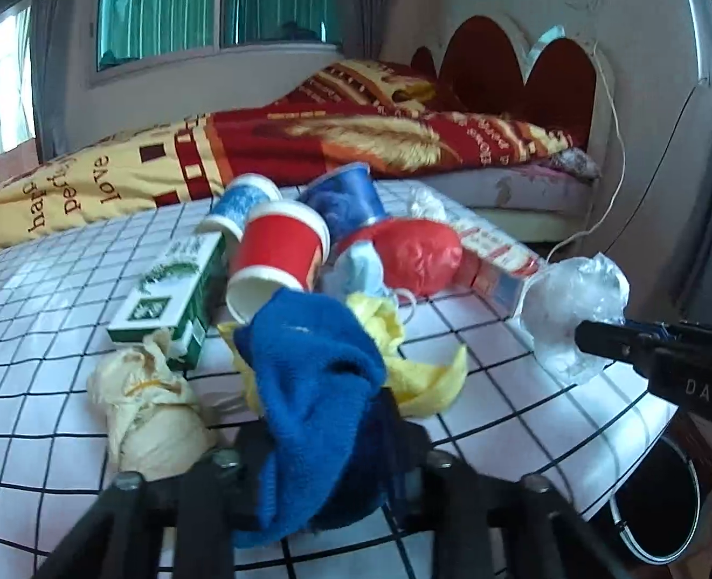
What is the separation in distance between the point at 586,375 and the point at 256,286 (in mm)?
213

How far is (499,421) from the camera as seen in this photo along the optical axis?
0.523 feet

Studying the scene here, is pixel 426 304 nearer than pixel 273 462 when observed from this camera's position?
No

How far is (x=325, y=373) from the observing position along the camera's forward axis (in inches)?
4.13

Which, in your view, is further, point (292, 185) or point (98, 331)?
point (292, 185)

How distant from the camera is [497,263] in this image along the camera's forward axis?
0.802ft

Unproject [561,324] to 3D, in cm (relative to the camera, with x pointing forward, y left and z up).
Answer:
(15.9, -11.6, -1.7)

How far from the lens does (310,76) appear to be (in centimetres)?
167.1

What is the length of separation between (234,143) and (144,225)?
21.1 cm

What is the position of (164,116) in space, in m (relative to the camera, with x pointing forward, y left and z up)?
(1.483, 1.080, 1.031)

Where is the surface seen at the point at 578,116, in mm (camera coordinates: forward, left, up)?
(782, -733, 571)

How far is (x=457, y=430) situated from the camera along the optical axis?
0.510 ft

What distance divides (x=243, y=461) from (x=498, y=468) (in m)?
0.125

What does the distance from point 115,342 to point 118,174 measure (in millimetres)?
429

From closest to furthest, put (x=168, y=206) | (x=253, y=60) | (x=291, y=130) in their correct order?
(x=168, y=206) < (x=291, y=130) < (x=253, y=60)

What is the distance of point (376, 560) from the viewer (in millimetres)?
98

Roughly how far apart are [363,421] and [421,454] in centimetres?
2.5

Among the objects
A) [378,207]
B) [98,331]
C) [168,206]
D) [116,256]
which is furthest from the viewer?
[168,206]

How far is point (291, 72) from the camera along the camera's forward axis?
64.04 inches

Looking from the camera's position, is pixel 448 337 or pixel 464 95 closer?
pixel 448 337

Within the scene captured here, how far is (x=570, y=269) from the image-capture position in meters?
0.159

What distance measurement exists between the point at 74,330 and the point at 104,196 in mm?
364

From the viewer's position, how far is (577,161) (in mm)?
745
